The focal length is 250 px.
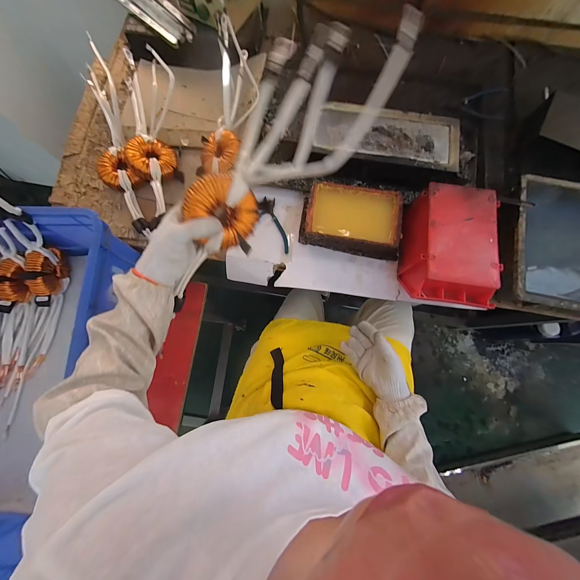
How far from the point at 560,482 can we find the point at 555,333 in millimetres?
648

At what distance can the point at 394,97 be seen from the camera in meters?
0.697

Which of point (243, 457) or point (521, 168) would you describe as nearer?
point (243, 457)

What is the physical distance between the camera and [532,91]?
72.8 cm

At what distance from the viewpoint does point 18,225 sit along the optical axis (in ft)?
1.644

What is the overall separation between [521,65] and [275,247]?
934 mm

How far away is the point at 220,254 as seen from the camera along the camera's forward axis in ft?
2.021

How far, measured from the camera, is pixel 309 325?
1.991 ft

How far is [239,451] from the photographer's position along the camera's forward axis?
8.39 inches

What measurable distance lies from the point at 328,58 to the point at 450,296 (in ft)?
1.441

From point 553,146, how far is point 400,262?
19.73 inches

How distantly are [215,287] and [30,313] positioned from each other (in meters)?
0.797

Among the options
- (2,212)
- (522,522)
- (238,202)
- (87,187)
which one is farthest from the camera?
(522,522)

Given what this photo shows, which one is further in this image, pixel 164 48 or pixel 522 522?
pixel 522 522

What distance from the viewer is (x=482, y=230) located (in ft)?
1.579

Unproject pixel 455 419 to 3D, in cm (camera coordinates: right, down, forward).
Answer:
(81.6, 63.9, 122.9)

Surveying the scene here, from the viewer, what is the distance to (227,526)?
165 millimetres

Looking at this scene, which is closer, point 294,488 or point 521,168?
point 294,488

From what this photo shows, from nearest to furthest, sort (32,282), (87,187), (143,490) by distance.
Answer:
(143,490) → (32,282) → (87,187)

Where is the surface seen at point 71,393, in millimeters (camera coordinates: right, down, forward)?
(-257, 122, 294)

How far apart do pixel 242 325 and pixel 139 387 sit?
88.9cm

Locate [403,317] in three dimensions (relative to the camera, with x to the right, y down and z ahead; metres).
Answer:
(0.289, 0.071, 0.639)

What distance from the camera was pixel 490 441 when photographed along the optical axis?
1229mm
